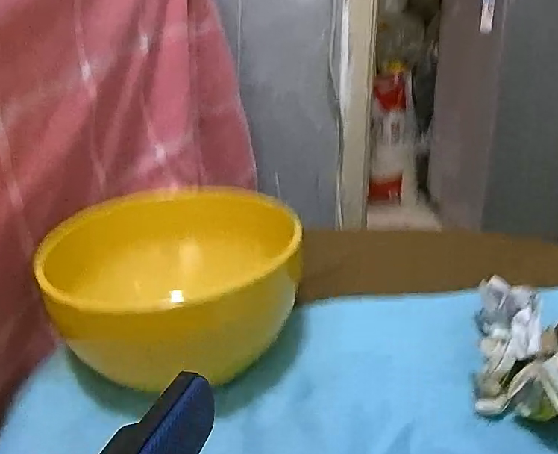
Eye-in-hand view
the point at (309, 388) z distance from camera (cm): 20.5
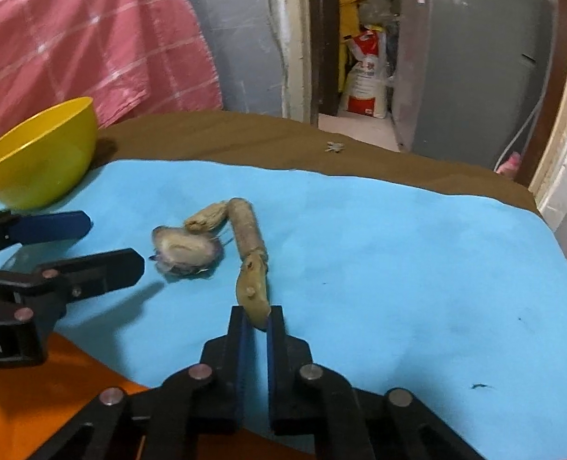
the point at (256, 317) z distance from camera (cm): 11.2
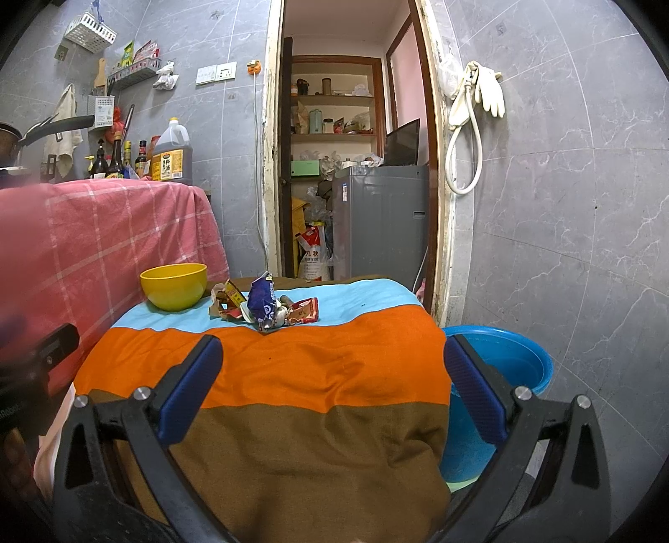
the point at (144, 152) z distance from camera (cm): 74.0
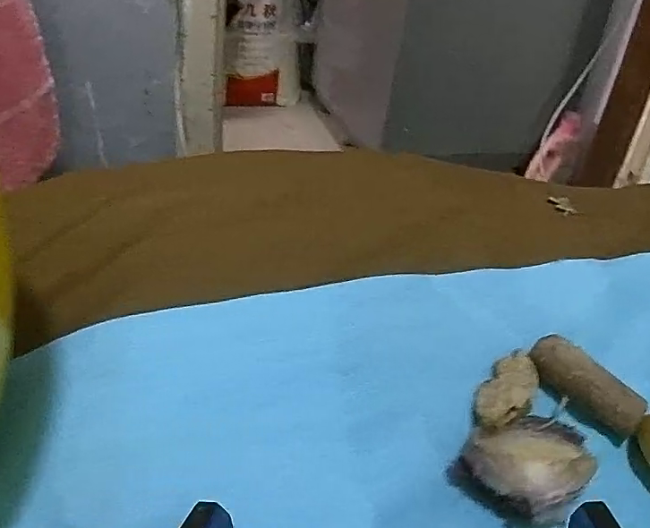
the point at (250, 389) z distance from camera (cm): 14.0
